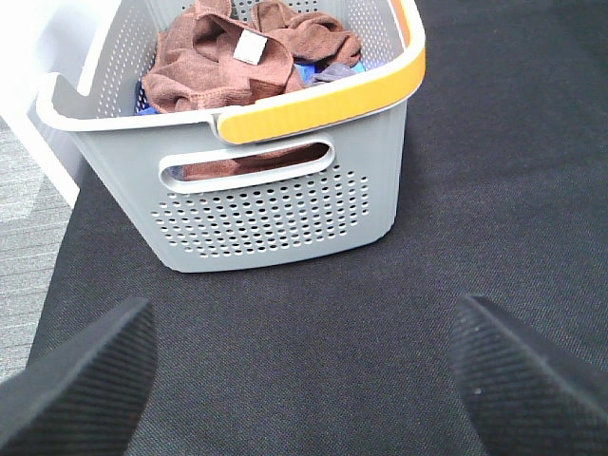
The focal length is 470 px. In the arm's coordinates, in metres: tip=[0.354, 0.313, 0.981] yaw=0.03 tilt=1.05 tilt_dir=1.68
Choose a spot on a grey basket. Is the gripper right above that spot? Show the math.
Grey basket: at (275, 214)
Spot straight below the gripper: below the picture
Gap right in the picture ≈ -0.040 m
Gap up in the picture ≈ 0.178 m
Picture right, in the arm's axes = (cos(yaw), sin(yaw)) = (cos(0.03), sin(0.03)) = (1.000, 0.030)
Picture up, in the arm's axes = (-sin(yaw), cos(yaw)) = (-0.030, 1.000)
Move = gap right * picture right + gap up * picture up = -0.040 * (1.000, 0.030) + 0.178 * (-0.030, 1.000) = (-0.045, 0.177) m
Goal = tip + move = (0.354, 0.313) + (-0.045, 0.177) = (0.309, 0.490) m
Length of the move = sqrt((-0.045)^2 + 0.177^2) = 0.183 m
Lined up (within 0.02 m)? 0.183 >= 0.02, so no
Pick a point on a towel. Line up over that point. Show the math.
Towel: at (214, 69)
Spot straight below the gripper: below the picture
Gap right in the picture ≈ -0.113 m
Gap up in the picture ≈ 0.376 m
Picture right, in the arm's axes = (cos(yaw), sin(yaw)) = (cos(0.03), sin(0.03)) = (1.000, 0.030)
Picture up, in the arm's axes = (-sin(yaw), cos(yaw)) = (-0.030, 1.000)
Move = gap right * picture right + gap up * picture up = -0.113 * (1.000, 0.030) + 0.376 * (-0.030, 1.000) = (-0.124, 0.373) m
Goal = tip + move = (0.354, 0.313) + (-0.124, 0.373) = (0.230, 0.686) m
Length of the move = sqrt((-0.124)^2 + 0.373^2) = 0.393 m
Lined up before moving (within 0.02 m)? 0.393 >= 0.02, so no
